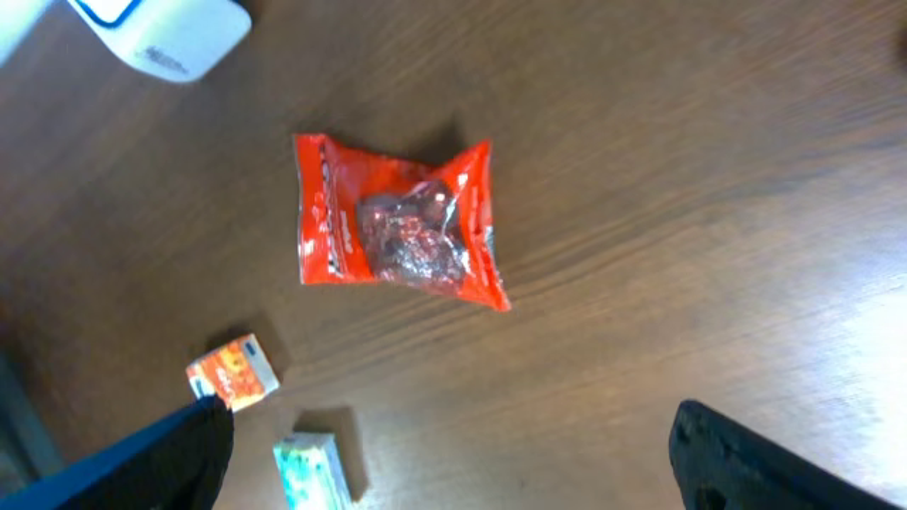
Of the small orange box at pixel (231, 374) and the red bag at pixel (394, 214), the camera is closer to the red bag.
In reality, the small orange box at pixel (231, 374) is 53 millimetres wide.
